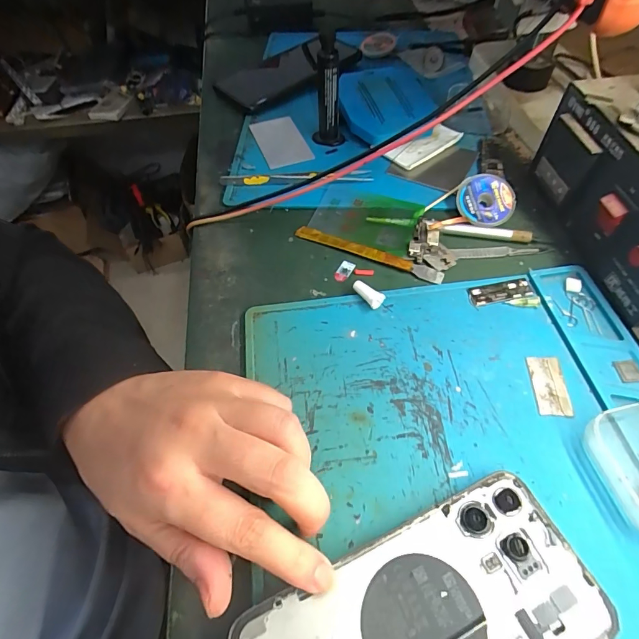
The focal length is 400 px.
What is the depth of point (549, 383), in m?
0.240
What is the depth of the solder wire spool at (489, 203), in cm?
32.4
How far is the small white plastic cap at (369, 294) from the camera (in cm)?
28.3
